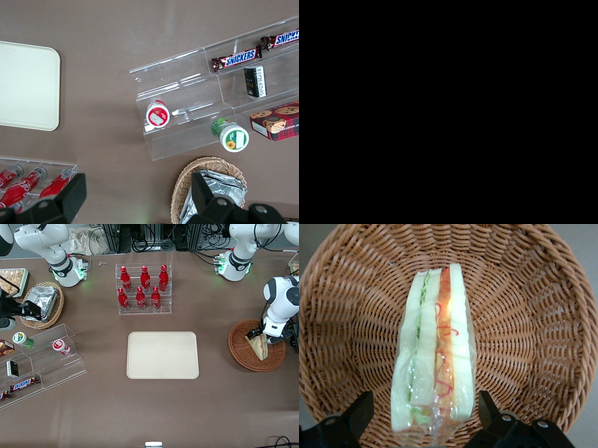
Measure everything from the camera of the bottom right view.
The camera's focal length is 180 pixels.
- From where this photo was taken, how far away is the sandwich @ (435, 359)? A rough figure will do.
- It's roughly 12 centimeters from the lens.
